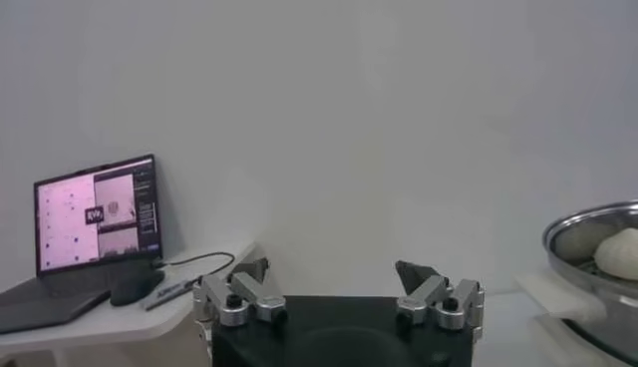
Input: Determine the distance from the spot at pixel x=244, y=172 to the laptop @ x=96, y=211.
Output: 40.2 cm
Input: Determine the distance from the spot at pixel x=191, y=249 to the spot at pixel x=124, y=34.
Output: 55.7 cm
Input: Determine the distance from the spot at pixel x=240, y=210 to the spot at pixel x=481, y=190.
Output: 53.8 cm
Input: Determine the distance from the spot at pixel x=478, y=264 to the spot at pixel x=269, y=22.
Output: 69.5 cm
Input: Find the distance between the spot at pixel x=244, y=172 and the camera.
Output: 77.6 cm
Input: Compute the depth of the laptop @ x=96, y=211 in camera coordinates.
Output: 82.3 cm
